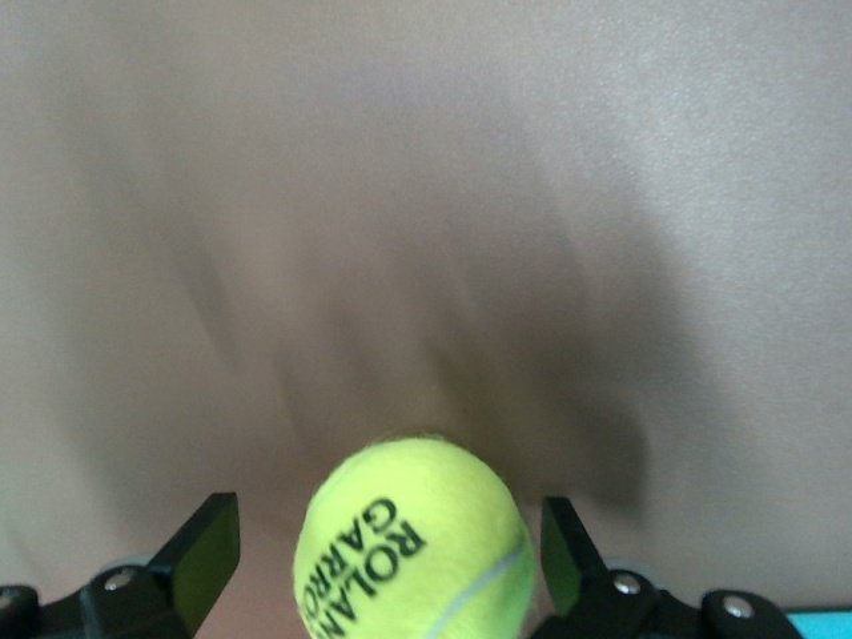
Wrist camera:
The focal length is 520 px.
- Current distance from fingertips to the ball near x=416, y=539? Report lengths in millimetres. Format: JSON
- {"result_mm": 44}
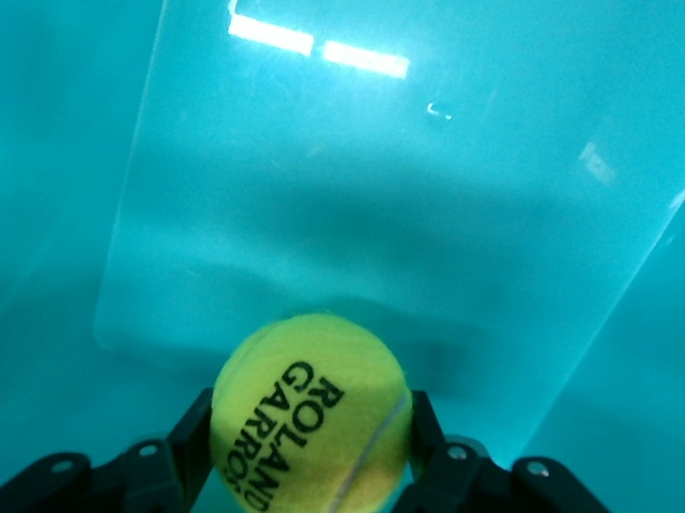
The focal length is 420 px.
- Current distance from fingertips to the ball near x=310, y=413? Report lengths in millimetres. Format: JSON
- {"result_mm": 48}
